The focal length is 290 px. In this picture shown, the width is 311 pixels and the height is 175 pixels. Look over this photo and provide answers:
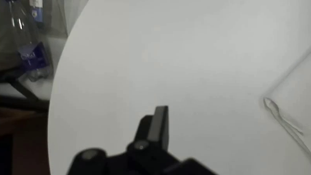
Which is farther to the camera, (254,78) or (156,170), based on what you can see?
(254,78)

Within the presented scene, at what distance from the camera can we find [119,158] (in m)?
0.119

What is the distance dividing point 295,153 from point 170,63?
0.890 ft

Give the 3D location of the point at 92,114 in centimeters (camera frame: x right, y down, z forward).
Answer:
(-12.8, 5.4, 61.3)

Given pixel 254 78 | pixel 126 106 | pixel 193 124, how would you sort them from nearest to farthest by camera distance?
1. pixel 254 78
2. pixel 193 124
3. pixel 126 106

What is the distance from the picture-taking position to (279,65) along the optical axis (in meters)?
0.458

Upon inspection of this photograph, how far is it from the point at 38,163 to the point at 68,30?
0.557m

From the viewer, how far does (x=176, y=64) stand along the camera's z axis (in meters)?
0.534

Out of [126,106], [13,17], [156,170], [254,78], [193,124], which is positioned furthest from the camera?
[13,17]

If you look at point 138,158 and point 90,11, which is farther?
point 90,11

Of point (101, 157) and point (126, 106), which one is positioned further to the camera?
point (126, 106)

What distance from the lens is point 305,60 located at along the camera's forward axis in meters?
0.435

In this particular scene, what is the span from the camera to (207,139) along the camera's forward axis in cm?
51.3

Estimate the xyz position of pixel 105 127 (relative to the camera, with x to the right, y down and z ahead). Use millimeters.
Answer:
(-100, 81, 599)

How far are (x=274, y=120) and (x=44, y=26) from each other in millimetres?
703

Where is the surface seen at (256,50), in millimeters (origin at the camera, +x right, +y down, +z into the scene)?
(173, -63, 472)

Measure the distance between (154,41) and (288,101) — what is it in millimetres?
265

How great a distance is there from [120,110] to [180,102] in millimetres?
127

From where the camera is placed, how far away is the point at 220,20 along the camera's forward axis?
497 millimetres

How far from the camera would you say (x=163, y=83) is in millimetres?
546

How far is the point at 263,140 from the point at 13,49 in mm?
681

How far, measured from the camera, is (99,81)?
60.6 centimetres

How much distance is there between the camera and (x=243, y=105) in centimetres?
48.5
